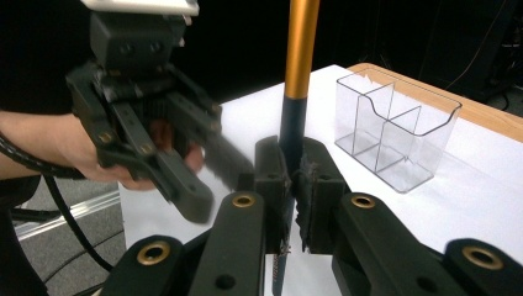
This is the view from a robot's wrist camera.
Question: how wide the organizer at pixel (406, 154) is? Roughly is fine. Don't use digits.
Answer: one hundred thirty-three millimetres

